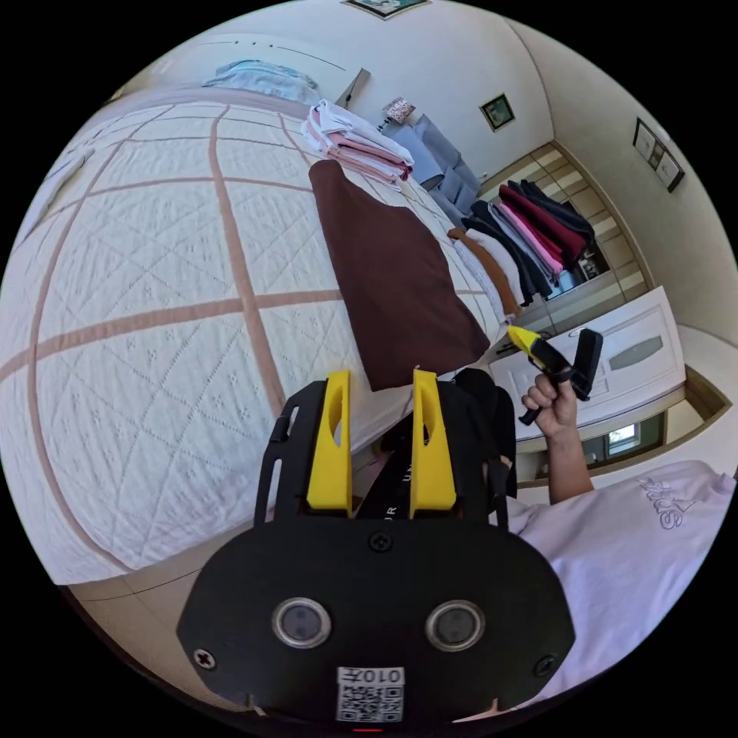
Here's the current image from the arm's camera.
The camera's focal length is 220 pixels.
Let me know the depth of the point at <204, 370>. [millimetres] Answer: Depth: 125 millimetres.
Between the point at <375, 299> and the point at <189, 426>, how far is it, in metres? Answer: Straight line: 0.228 metres.
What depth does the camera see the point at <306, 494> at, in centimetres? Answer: Looks like 6.5 centimetres.
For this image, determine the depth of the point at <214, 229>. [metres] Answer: That's 0.149 metres.
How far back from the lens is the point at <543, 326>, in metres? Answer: Somewhere near 2.783 metres.
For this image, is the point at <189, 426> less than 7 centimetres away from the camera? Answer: No.
